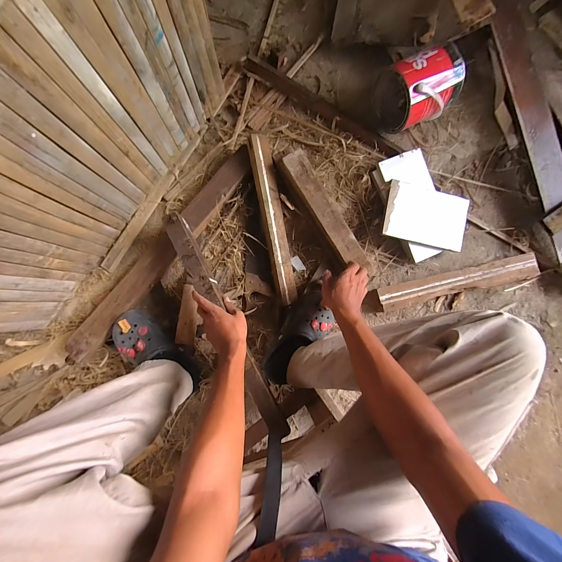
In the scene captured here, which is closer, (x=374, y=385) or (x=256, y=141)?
(x=374, y=385)

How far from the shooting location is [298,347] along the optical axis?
62.6 cm

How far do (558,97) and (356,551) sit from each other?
1.131 m

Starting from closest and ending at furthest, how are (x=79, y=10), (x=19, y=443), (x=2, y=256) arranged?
(x=19, y=443) < (x=79, y=10) < (x=2, y=256)

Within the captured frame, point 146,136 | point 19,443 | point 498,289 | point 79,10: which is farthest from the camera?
point 498,289

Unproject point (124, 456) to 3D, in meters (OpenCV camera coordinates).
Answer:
(-0.235, 0.264, 0.396)

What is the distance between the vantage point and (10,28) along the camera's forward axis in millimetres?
311

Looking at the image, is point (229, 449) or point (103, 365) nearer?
point (229, 449)

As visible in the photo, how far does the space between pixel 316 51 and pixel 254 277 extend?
694mm

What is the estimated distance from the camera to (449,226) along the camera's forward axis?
72.5 centimetres

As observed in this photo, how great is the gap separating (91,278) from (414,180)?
0.883m

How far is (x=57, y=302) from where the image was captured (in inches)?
25.18

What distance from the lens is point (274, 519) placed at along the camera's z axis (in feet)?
1.073

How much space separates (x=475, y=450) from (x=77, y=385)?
2.743 ft

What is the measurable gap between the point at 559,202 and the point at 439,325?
58.9 centimetres

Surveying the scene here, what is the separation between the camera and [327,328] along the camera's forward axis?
67.1 centimetres

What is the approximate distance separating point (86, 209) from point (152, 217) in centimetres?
16.8

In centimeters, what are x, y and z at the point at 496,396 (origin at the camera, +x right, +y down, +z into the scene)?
(30.9, 16.6, 37.8)

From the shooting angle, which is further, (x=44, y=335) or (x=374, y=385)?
(x=44, y=335)

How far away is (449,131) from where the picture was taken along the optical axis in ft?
2.508

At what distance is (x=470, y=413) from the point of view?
385 mm

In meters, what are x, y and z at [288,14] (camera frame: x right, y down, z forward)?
(0.023, -0.812, 0.805)

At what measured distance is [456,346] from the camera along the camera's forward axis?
0.410 meters
